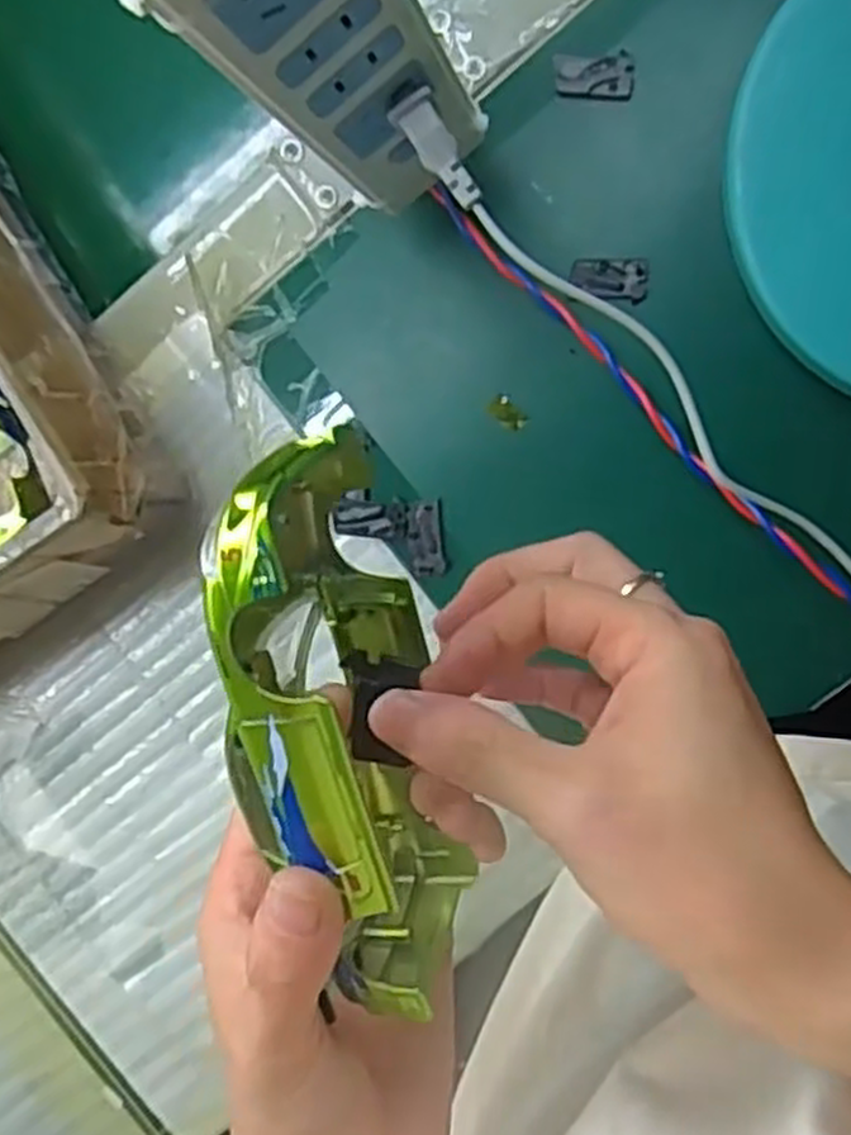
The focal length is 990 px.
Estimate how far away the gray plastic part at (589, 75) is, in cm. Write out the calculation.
Opposite edges: (554, 81), (635, 74)
Actual span ≈ 3.4 cm
Span in the image = √((635 − 554)² + (81 − 74)²) = 81 px
Depth = focal length × actual span ÷ span in the image = 990 × 3.4 ÷ 81 = 41.6 cm
